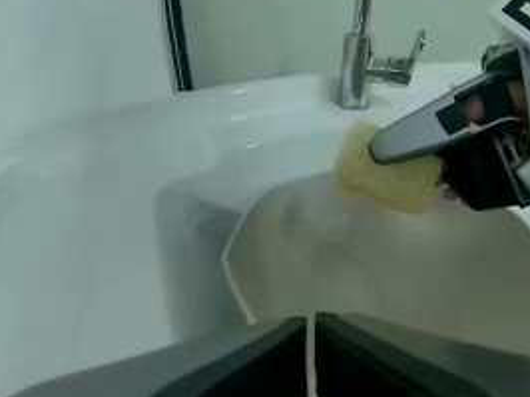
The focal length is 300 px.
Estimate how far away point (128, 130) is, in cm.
34.8
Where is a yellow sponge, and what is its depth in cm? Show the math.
Pixel: (405, 188)
Opposite edges: (342, 148), (434, 194)
Size in the image = sqrt((434 - 342)**2 + (194 - 148)**2) = 103 px
Physical size ~ 8.4 cm
Distance = focal length * physical size / size in the image = 300 * 8.4 / 103 = 24.5 cm
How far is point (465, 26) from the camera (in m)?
0.70
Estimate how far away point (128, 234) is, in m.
0.24
